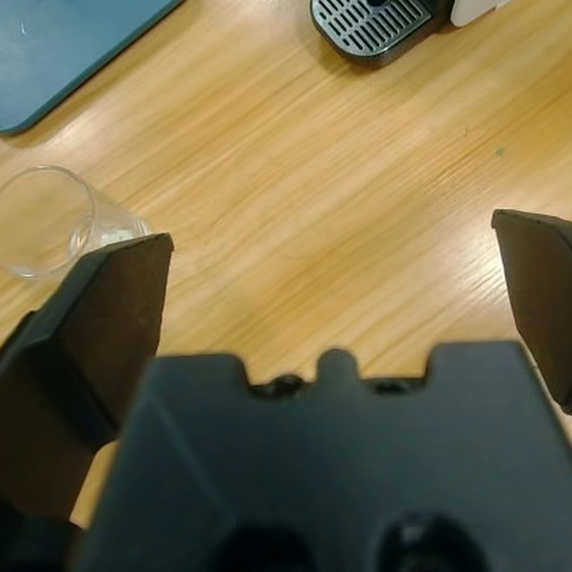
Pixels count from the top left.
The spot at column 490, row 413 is 10.7 inches above the work surface.
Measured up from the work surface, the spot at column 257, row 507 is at 11.0 inches.
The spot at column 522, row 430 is 10.7 inches above the work surface.
